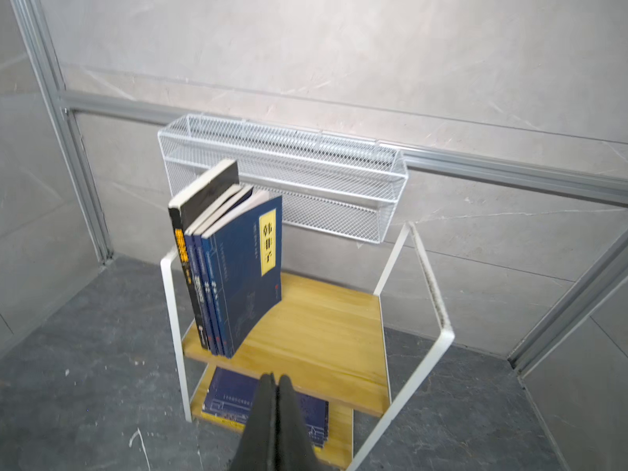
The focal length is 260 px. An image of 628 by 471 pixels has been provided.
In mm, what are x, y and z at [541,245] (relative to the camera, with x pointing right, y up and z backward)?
(444, -18, -590)

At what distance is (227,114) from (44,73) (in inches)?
16.43

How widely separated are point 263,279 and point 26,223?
2.029 feet

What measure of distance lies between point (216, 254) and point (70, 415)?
18.29 inches

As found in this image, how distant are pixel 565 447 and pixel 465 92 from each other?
670mm

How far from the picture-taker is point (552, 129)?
489 millimetres

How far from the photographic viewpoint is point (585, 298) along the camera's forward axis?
61.2 centimetres

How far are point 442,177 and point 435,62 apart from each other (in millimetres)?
187

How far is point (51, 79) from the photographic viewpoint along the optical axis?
51.1 centimetres

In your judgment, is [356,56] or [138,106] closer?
[356,56]

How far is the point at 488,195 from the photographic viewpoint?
0.554 meters

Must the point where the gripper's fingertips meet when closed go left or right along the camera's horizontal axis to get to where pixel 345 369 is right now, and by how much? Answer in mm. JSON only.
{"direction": "right", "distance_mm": 54}

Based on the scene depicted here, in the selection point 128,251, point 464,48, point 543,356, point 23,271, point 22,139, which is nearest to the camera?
point 464,48

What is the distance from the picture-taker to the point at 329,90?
0.493 m

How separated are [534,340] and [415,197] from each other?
1.463ft

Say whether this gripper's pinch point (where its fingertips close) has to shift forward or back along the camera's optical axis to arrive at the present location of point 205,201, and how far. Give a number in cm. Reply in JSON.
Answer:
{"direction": "forward", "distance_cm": 20.0}

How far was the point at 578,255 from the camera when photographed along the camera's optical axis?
1.941 ft

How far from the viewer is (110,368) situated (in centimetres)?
49.8

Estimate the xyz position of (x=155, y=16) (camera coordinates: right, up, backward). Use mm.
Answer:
(-300, 385, -461)

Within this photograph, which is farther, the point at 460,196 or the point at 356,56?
the point at 460,196

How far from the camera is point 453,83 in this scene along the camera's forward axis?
47.2 centimetres

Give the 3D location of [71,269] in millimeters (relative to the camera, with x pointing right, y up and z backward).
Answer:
(-687, -89, -660)

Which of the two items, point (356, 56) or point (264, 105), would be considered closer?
point (356, 56)

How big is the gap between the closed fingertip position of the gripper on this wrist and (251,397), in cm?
40.7

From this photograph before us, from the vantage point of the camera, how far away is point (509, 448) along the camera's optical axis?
56.8 centimetres

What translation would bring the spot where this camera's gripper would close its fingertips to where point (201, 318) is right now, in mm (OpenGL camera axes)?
(-130, -47, -220)

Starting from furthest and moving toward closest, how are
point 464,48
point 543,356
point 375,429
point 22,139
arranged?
point 543,356, point 22,139, point 464,48, point 375,429
